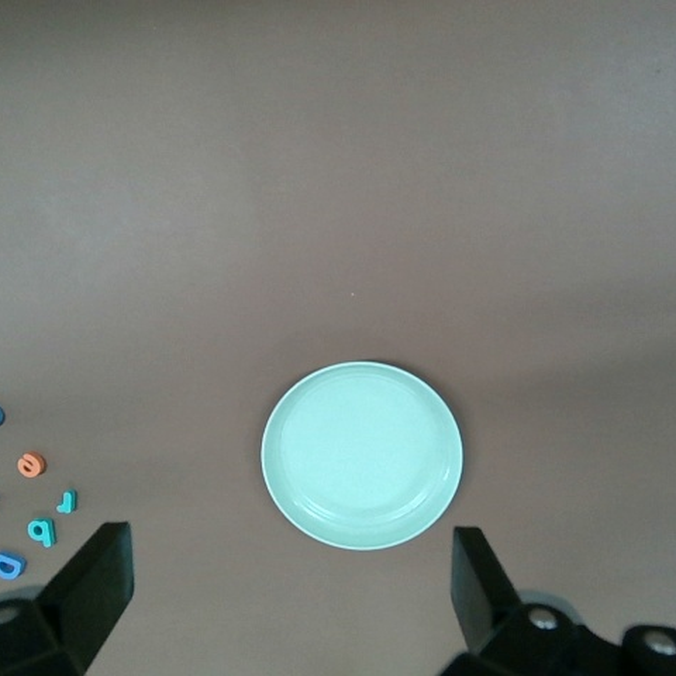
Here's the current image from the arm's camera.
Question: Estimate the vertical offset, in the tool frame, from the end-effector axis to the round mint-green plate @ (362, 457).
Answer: 10.5 cm down

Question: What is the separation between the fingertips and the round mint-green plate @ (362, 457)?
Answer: Roughly 40.1 cm

